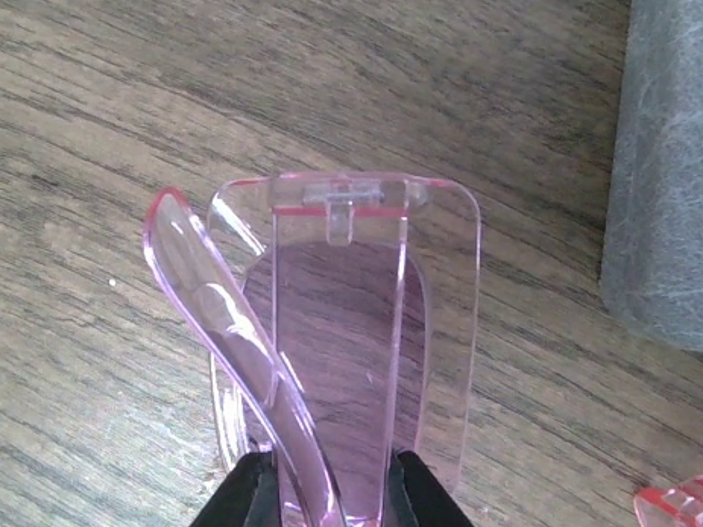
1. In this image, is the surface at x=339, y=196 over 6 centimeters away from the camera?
Yes
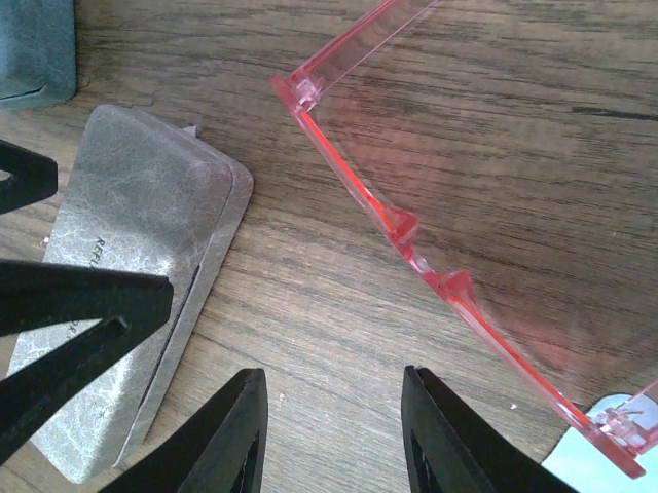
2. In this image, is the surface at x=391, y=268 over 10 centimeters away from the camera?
Yes
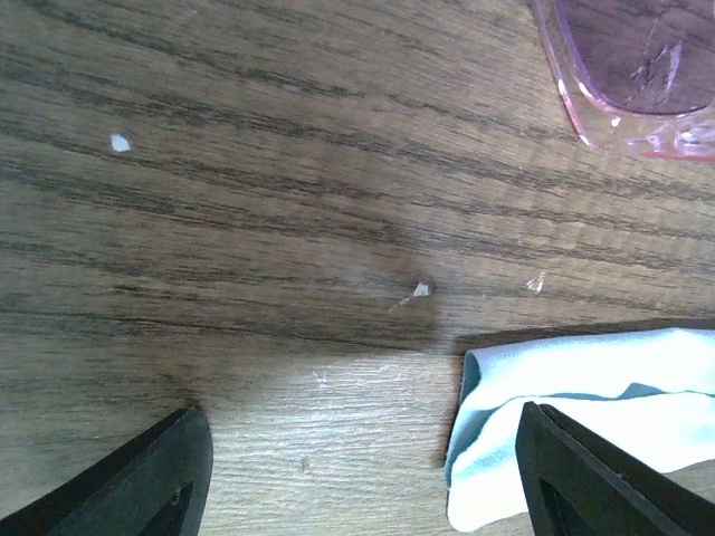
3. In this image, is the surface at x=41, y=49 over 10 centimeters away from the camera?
No
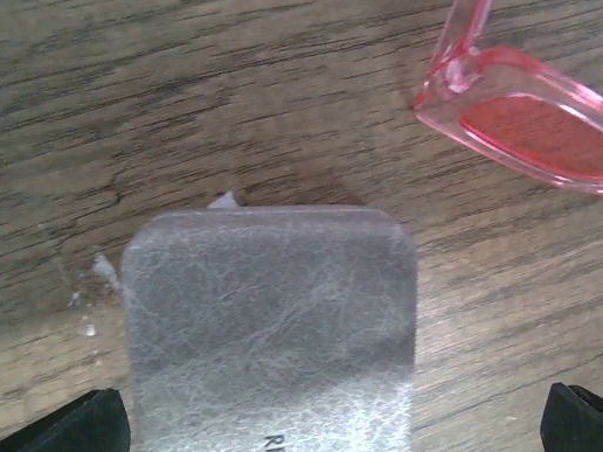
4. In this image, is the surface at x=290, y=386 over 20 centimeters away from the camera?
No
